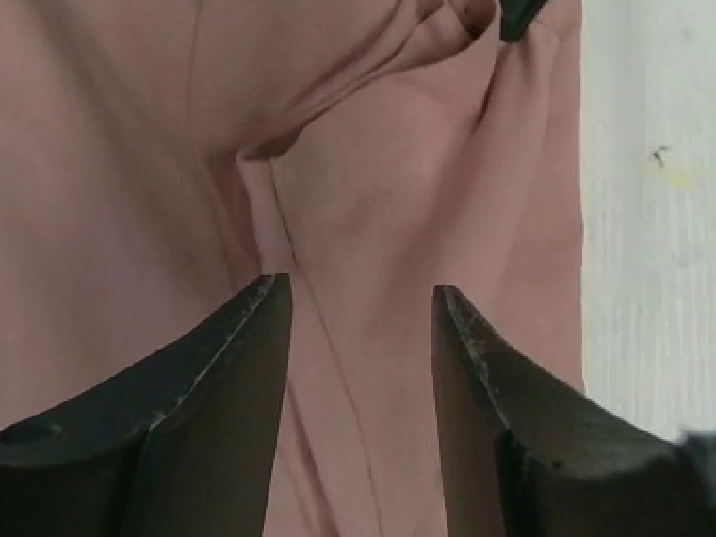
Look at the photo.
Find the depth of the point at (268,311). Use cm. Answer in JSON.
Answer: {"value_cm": 13.0}
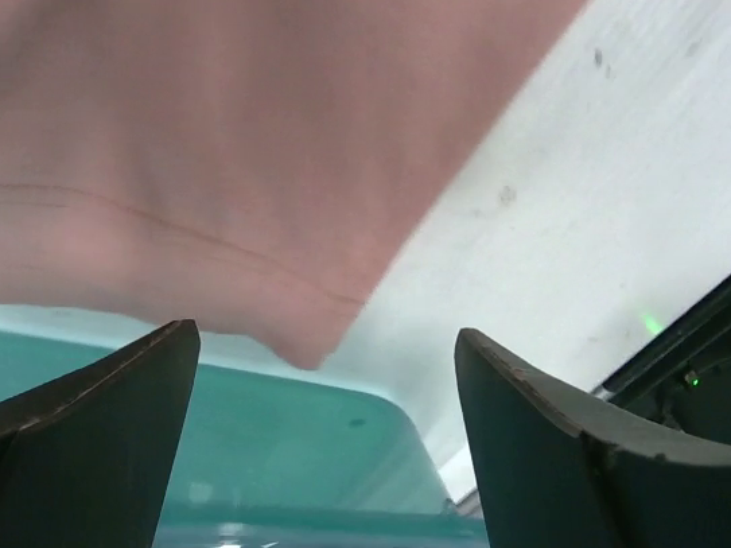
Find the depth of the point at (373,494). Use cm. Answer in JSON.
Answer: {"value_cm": 21.5}
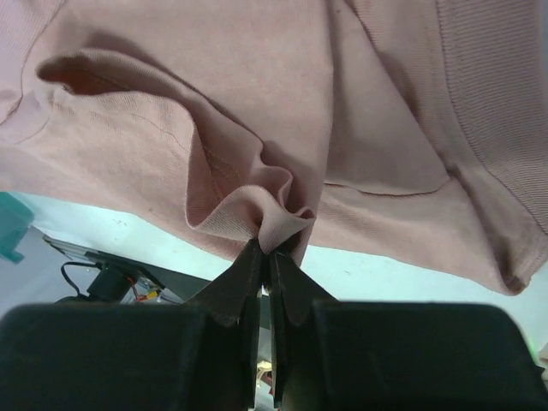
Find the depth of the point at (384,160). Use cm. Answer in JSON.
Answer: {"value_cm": 13.7}
